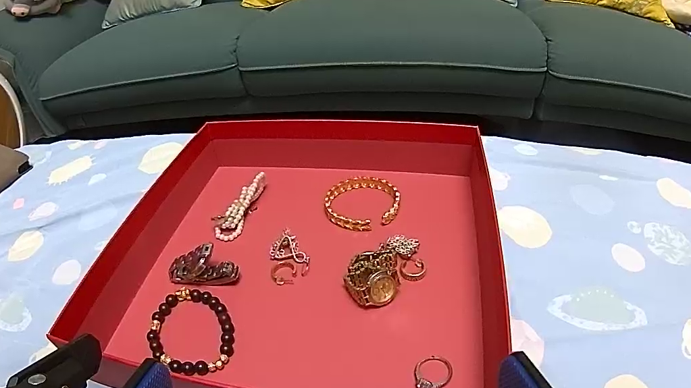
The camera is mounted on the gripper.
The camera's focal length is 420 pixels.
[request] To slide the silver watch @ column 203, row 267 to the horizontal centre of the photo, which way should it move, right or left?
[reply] Right.
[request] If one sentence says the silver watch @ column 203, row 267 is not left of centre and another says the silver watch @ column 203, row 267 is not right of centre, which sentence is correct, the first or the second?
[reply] The second.
